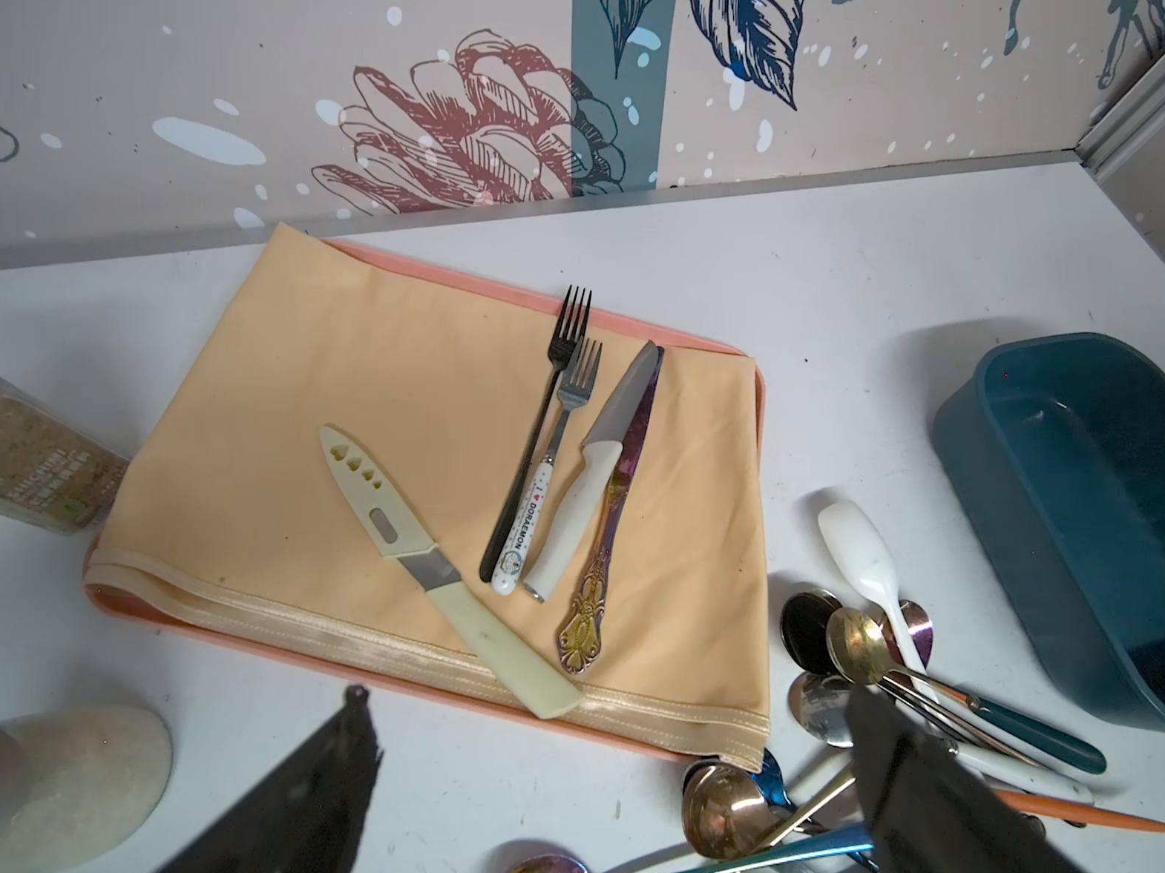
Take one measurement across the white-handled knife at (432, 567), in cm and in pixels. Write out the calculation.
Actual span ≈ 21.8 cm
Endpoints: (321, 443), (562, 713)
Apparent span = √((562 − 321)² + (713 − 443)²) = 362 px
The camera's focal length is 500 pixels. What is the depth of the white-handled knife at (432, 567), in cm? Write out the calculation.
Distance from the camera = focal length × actual span / apparent span = 500 × 21.8 / 362 = 30.1 cm
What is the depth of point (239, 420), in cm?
32.5
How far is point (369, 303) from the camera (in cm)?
37.6
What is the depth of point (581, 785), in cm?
27.5
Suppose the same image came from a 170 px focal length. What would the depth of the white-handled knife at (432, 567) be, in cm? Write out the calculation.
Distance from the camera = focal length × actual span / apparent span = 170 × 21.8 / 362 = 10.2 cm
